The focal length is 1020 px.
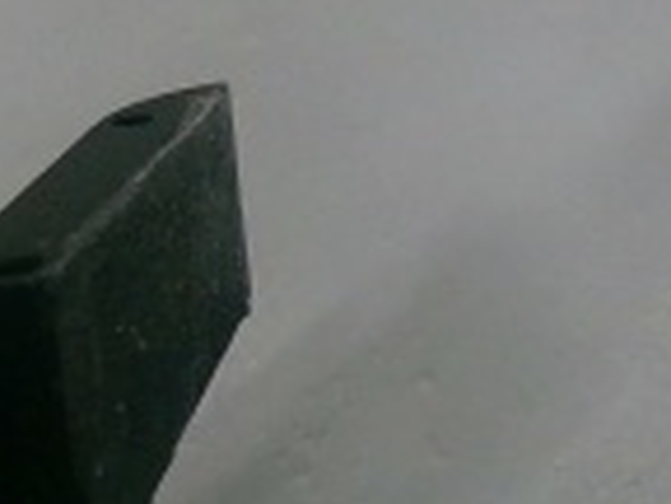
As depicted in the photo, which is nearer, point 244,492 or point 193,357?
point 193,357

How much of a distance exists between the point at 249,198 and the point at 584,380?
0.174 ft

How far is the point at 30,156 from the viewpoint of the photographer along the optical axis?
0.152 metres

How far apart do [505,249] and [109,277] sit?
0.071 metres

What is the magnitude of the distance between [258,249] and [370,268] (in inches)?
0.62

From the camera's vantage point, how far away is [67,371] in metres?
0.078

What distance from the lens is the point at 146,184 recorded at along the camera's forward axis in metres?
0.089

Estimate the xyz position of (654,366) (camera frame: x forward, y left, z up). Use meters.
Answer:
(0.134, -0.043, -0.016)

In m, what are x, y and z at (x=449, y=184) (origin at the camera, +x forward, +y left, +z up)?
(0.145, -0.017, 0.010)

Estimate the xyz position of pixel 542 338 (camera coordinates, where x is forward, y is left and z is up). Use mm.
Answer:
(137, -28, -12)

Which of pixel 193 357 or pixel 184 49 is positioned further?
pixel 184 49

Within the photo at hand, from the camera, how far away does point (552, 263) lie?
140 millimetres

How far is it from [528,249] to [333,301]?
28 millimetres

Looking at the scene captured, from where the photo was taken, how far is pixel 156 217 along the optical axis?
3.60 inches

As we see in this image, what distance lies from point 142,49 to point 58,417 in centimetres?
8.8

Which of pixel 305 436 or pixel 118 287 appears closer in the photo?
pixel 118 287

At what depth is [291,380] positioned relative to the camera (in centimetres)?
13.9

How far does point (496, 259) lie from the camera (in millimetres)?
141

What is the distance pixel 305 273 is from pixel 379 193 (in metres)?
0.015

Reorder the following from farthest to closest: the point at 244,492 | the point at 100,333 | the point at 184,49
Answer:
the point at 184,49 → the point at 244,492 → the point at 100,333

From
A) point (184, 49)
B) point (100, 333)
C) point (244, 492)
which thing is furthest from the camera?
point (184, 49)

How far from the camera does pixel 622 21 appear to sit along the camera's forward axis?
5.95 inches

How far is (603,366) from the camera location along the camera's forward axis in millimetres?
135
